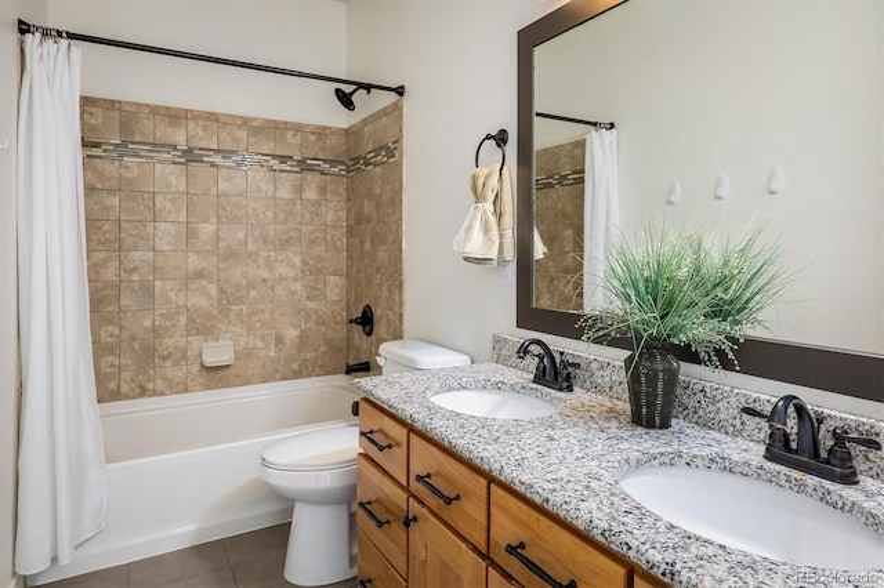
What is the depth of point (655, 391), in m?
1.235
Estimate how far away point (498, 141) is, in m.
1.974
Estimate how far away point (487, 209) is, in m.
1.926
